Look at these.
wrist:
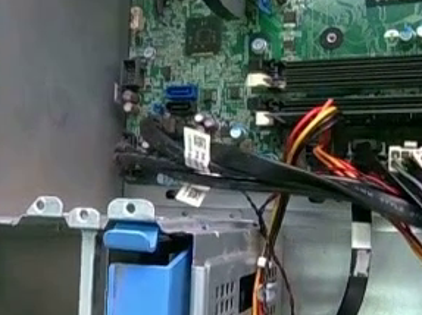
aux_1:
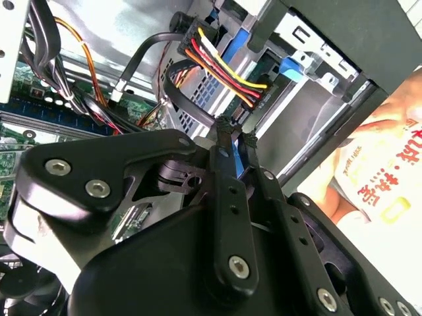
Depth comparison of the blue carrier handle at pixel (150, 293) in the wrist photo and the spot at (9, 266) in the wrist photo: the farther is the spot at (9, 266) in the wrist photo.
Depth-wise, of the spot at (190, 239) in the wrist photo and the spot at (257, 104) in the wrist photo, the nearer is the spot at (190, 239) in the wrist photo.
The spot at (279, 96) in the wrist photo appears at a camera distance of 320 millimetres.
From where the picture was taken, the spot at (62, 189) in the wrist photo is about 289 millimetres away.
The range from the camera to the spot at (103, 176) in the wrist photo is 331 millimetres.
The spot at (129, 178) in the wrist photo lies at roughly 343 millimetres from the camera.
